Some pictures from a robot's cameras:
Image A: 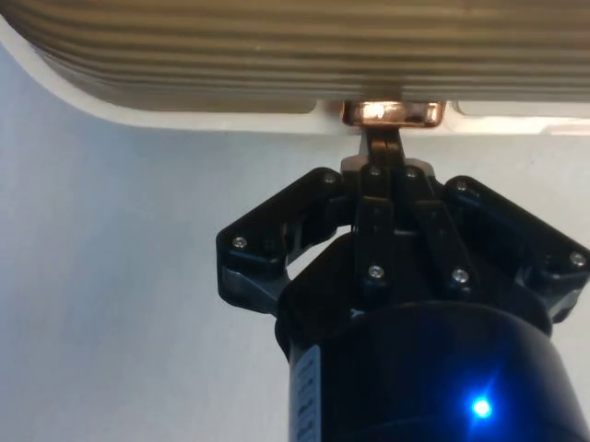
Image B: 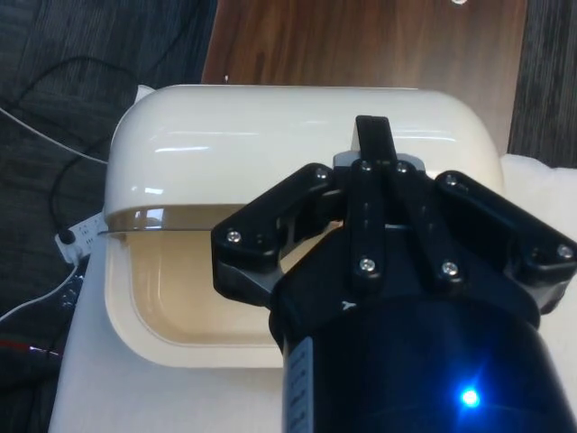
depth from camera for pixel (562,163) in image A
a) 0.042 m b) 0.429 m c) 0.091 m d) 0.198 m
b)
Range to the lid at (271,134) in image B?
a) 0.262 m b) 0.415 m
b)
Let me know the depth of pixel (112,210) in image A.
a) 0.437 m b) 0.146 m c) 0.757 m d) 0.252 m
a)
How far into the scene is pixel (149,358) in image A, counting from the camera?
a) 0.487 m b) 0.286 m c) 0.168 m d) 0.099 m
a)
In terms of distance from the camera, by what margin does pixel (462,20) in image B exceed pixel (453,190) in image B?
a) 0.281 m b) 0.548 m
b)
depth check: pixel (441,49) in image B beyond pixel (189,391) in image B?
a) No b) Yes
b)
